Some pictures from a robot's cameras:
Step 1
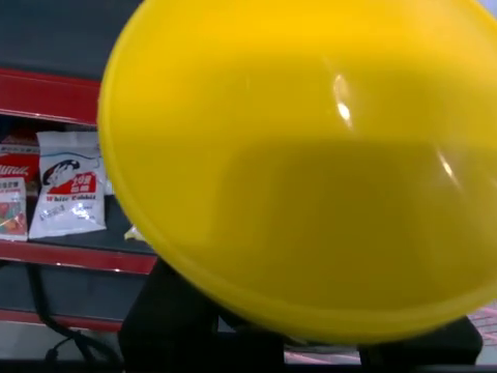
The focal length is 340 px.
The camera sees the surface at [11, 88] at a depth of 29 centimeters.
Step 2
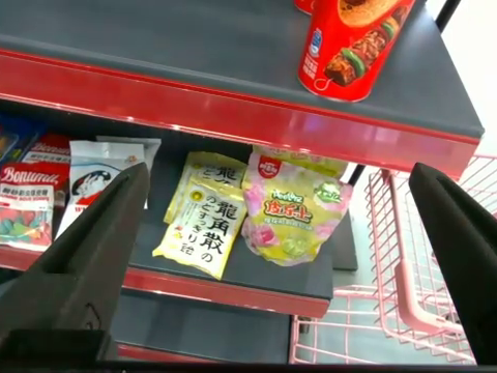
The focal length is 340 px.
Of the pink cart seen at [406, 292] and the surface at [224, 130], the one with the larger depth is the pink cart seen at [406, 292].
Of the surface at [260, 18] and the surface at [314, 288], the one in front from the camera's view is the surface at [260, 18].
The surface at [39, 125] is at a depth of 75 centimeters.
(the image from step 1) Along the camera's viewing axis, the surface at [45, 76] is 29 centimeters out.
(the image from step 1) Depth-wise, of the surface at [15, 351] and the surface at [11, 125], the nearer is the surface at [11, 125].
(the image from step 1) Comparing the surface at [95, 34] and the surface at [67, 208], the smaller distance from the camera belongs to the surface at [95, 34].
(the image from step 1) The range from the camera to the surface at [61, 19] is 34 centimeters.
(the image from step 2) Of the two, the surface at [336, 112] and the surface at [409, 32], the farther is the surface at [409, 32].
